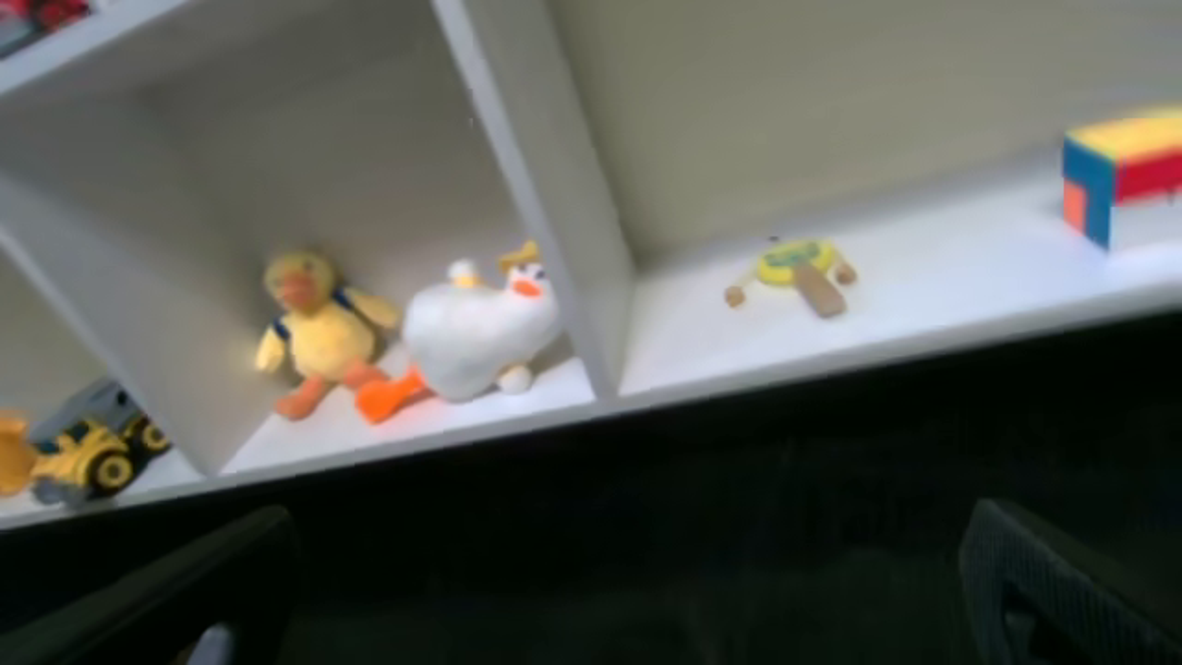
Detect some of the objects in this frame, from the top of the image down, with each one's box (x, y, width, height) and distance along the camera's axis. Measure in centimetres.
colorful toy block: [1062, 107, 120, 144], 30.1 cm
yellow wooden toy: [724, 240, 133, 78], 38.4 cm
white plush goose: [356, 242, 205, 179], 37.4 cm
yellow plush duck: [257, 251, 144, 168], 48.4 cm
yellow toy truck: [30, 379, 140, 129], 46.4 cm

